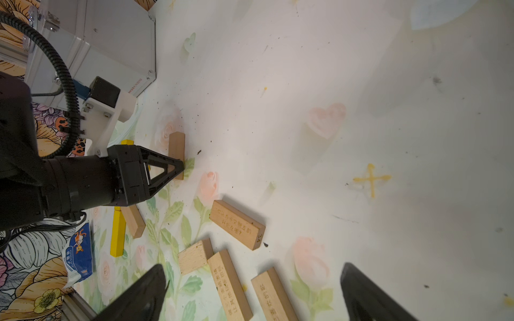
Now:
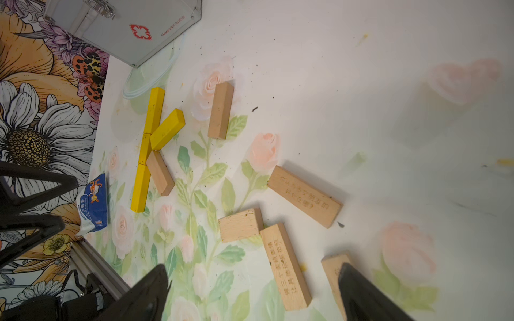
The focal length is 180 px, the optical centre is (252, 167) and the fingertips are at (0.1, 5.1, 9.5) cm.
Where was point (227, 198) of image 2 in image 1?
[185, 233]
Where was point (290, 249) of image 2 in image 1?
[232, 273]
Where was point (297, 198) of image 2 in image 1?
[230, 227]
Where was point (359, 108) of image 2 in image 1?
[267, 145]
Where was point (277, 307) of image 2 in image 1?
out of view
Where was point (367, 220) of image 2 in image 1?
[282, 238]
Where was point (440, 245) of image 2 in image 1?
[329, 252]
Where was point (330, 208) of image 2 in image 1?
[252, 233]
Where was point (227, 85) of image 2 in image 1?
[178, 133]
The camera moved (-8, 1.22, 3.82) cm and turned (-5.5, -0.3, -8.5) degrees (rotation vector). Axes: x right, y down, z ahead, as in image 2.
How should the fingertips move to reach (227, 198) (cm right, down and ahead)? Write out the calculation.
Match in image 1: (185, 233)
Lens distortion: small
With the camera's turn undone = (185, 233) rotated by (5.5, 0.3, 8.5) degrees = (180, 204)
Disparity in x = 180 - 227 = -47 px
Pixels from centre = 180 - 252 = -72 px
Depth = (focal length * move right - pixels from centre * move ahead) / disparity = (180 * (-8) - (-72) * 3.82) / (-47) = (-1440 - (-275.04)) / (-47) = -1164.96 / (-47) = 24.8 cm
Right of the camera ≈ -3.4 cm
Down from the camera ≈ 4.0 cm
Offset = (right, down, depth) - fingertips = (-3.4, 4.0, 24.8) - (0.1, 5.1, 9.5) = (-3.5, -1.1, 15.3) cm
Between the fingers? no
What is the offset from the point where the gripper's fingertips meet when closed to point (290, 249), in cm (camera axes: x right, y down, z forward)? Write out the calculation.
Match in image 1: (232, 273)
Lens distortion: small
With the camera's turn undone = (232, 273) rotated by (5.5, 0.3, 8.5) degrees = (220, 247)
Disparity in x = 220 - 290 = -70 px
Pixels from centre = 220 - 252 = -32 px
Depth = (focal length * move right - pixels from centre * move ahead) / disparity = (180 * (-8) - (-32) * 3.82) / (-70) = (-1440 - (-122.24)) / (-70) = -1317.76 / (-70) = 18.8 cm
Right of the camera ≈ 4.0 cm
Down from the camera ≈ 8.1 cm
Offset = (right, down, depth) - fingertips = (4.0, 8.1, 18.8) - (0.1, 5.1, 9.5) = (3.9, 3.0, 9.3) cm
Between the fingers? no
